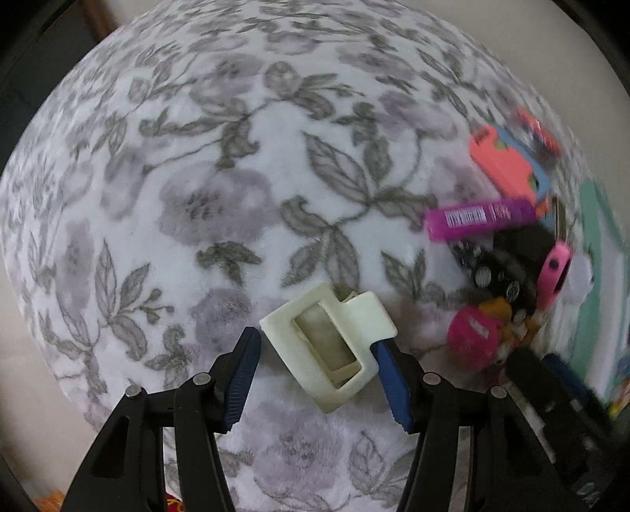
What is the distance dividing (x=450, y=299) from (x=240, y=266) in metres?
0.123

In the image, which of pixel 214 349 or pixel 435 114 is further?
pixel 435 114

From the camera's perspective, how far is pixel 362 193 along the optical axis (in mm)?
133

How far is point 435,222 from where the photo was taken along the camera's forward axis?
4.93 inches

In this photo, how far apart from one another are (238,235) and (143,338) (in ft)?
0.282

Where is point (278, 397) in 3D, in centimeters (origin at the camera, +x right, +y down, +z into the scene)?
(-1.9, 6.8, 11.7)

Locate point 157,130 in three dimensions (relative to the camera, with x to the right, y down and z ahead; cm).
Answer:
(-11.6, -10.4, 13.0)

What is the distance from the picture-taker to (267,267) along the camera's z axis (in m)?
0.124

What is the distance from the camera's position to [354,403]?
119 millimetres

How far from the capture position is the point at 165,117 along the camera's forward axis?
0.131 metres

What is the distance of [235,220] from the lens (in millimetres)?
126

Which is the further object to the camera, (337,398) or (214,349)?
(214,349)

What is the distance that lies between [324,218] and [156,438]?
0.128m

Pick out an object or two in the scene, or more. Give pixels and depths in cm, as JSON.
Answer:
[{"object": "floral blanket", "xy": [236, 177], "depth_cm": 12.9}, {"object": "cream plastic hair clip", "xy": [326, 347], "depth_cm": 10.0}]

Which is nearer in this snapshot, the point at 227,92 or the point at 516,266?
the point at 516,266

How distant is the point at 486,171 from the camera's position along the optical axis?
0.441 ft

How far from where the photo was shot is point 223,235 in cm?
12.4

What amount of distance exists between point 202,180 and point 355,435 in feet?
0.578
